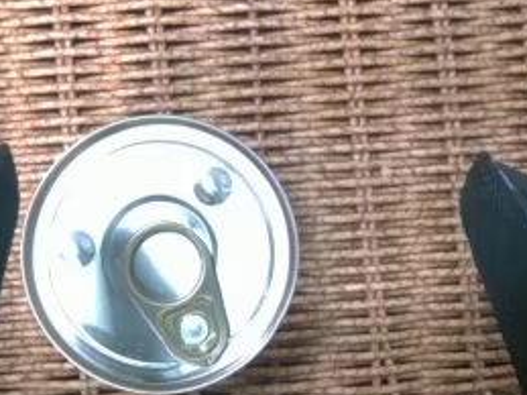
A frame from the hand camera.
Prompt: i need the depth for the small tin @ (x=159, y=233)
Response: ~6.0in

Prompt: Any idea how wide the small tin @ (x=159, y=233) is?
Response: ~2.5in

